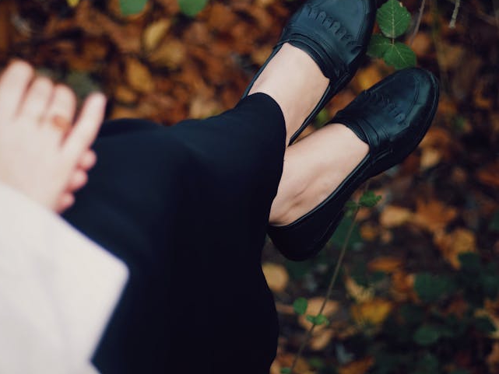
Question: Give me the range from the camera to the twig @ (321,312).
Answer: 105.2 cm

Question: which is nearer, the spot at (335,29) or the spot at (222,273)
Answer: the spot at (222,273)

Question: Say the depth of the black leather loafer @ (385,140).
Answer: 113.0 cm

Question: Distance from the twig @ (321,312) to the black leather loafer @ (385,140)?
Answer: 20.8 cm

